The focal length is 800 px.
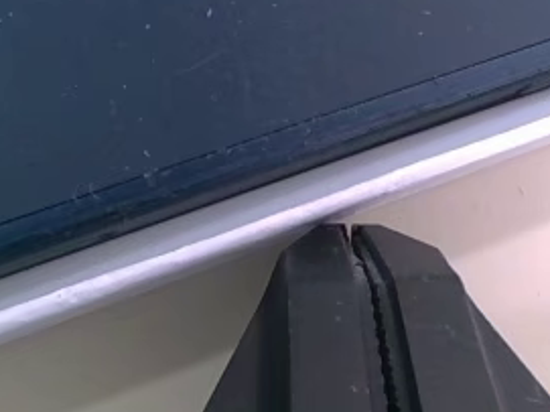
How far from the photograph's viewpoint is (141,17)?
87 mm

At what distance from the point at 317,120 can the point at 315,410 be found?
35 millimetres

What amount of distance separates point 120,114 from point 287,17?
0.021 meters

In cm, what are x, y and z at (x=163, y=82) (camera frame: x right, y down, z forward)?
(-1.2, -1.3, 8.7)

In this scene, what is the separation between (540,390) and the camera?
0.070 meters

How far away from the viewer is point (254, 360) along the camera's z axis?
0.235 feet

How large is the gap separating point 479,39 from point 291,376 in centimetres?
4.7

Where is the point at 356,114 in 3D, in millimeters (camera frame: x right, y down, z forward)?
(9, -10, 88)

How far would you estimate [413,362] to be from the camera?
2.66 inches

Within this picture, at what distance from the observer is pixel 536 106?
96 millimetres

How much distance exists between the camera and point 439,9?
0.297 ft

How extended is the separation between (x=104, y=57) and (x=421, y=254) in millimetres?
39

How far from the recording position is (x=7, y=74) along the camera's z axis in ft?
0.278

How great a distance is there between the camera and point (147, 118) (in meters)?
0.086

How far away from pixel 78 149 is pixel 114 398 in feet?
0.110

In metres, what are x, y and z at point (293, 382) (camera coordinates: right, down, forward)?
(0.001, 0.014, 0.065)

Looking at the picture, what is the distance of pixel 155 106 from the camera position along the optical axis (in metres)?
0.086
